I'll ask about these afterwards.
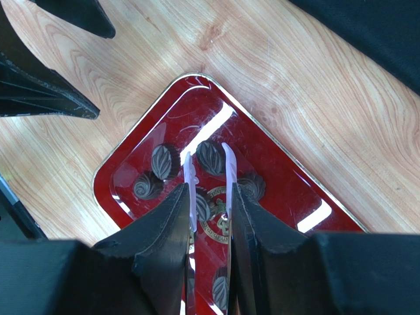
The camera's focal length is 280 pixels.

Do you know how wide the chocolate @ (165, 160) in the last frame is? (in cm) 2.7 cm
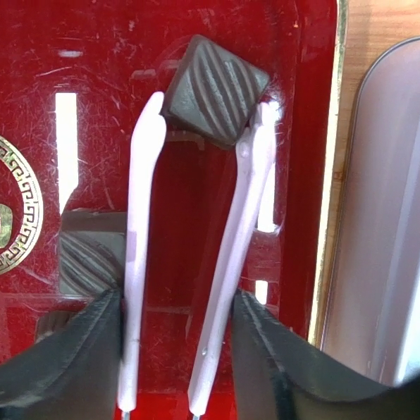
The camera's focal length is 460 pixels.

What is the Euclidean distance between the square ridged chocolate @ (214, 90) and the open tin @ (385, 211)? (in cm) 5.6 cm
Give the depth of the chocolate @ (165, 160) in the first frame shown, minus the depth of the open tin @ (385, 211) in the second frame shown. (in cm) 14.2 cm
